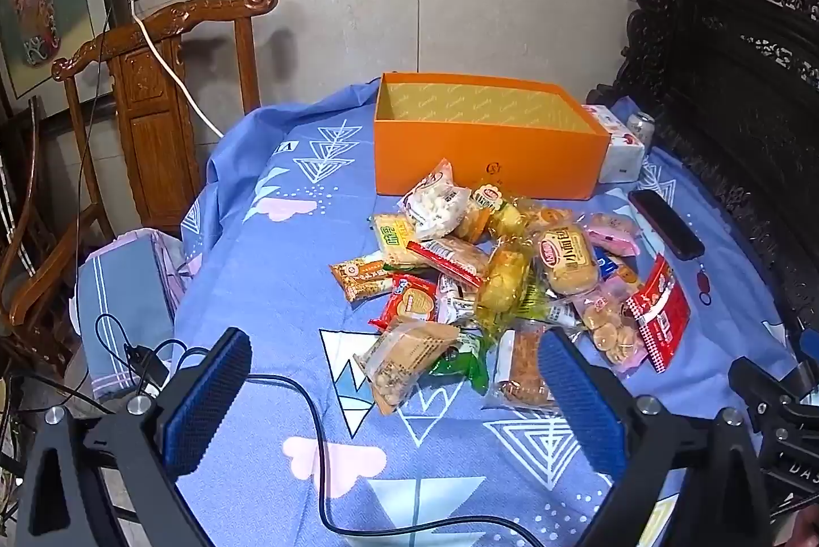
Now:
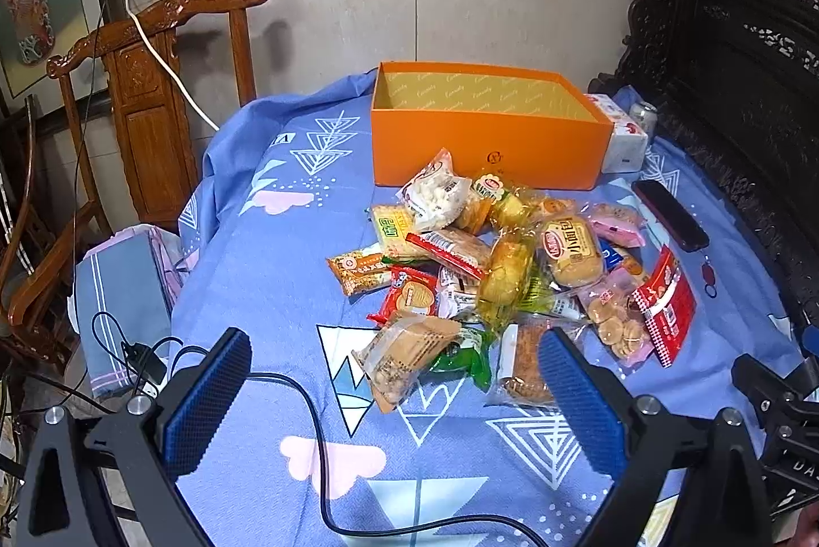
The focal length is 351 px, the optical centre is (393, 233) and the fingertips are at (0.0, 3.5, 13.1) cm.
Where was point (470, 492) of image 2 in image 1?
[467, 492]
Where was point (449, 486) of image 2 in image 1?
[447, 485]
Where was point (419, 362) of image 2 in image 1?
[419, 365]
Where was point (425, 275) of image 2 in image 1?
[425, 282]
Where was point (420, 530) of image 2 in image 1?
[418, 529]
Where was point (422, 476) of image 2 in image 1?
[421, 476]
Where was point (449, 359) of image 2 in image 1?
[448, 363]
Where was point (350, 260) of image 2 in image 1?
[352, 267]
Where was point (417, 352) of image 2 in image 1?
[417, 356]
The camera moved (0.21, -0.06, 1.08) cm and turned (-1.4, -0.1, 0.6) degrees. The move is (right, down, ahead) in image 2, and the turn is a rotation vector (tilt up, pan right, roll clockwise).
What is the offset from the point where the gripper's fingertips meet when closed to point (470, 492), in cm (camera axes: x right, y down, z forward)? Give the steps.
In image 1: (467, 492)
Lens distortion: large, but it mostly cancels out here
Corrected for the turn = (467, 492) rotated by (1.4, 0.1, -0.6) degrees = (469, 478)
Shift in y = 478 − 492 = -14 px
Pixels from centre = 478 − 233 = 245 px
Depth = (focal length × move down − pixels from centre × move ahead) / shift = (351 × (-0.06) − 245 × 1.08) / (-14) = (-21.06 − 264.6) / (-14) = -285.66 / (-14) = 20.4 cm
Right of the camera ≈ 5.7 cm
Down from the camera ≈ 19.2 cm
Offset = (right, down, depth) − fingertips = (5.7, 19.2, 20.4) − (0.0, 3.5, 13.1) = (5.7, 15.7, 7.3) cm
Between the fingers? no
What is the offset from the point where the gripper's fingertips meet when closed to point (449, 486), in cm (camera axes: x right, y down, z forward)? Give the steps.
In image 1: (447, 485)
Lens distortion: large, but it mostly cancels out here
Corrected for the turn = (447, 485) rotated by (1.4, 0.1, -0.6) degrees = (449, 472)
Shift in y = 472 − 486 = -14 px
Pixels from centre = 472 − 233 = 239 px
Depth = (focal length × move down − pixels from centre × move ahead) / shift = (351 × (-0.06) − 239 × 1.08) / (-14) = (-21.06 − 258.12) / (-14) = -279.18 / (-14) = 19.9 cm
Right of the camera ≈ 3.9 cm
Down from the camera ≈ 17.8 cm
Offset = (right, down, depth) − fingertips = (3.9, 17.8, 19.9) − (0.0, 3.5, 13.1) = (3.9, 14.3, 6.8) cm
Between the fingers? no
